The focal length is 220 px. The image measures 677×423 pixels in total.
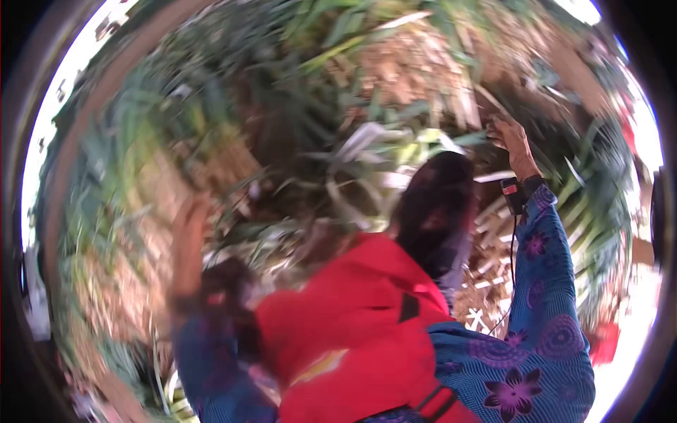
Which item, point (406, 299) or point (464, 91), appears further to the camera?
point (464, 91)

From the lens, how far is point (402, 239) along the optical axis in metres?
0.40

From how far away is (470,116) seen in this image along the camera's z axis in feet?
2.45

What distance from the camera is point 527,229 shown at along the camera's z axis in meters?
0.31

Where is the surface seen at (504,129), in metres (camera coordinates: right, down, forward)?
(0.350, -0.192, 0.328)

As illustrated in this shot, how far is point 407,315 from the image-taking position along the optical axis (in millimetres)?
307

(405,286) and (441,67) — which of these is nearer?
(405,286)

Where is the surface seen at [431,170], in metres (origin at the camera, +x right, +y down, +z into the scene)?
(0.170, -0.091, 0.364)

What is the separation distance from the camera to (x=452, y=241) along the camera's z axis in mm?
355

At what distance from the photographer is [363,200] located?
636mm

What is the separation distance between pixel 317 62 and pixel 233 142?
0.45 meters

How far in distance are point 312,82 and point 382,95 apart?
10.71 inches

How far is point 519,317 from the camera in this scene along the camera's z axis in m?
0.27

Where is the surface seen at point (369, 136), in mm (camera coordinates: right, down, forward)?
(98, -262, 643)

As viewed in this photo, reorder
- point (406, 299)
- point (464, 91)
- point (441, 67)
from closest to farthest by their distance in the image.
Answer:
point (406, 299)
point (441, 67)
point (464, 91)

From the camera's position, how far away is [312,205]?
75.2 cm

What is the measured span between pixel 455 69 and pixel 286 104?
2.242 feet

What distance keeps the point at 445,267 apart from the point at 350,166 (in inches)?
16.72

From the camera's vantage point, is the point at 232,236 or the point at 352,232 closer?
the point at 352,232

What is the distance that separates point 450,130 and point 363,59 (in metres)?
0.46

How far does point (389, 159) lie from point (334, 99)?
0.975 ft

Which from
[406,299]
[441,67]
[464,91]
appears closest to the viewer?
[406,299]

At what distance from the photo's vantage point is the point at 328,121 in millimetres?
707
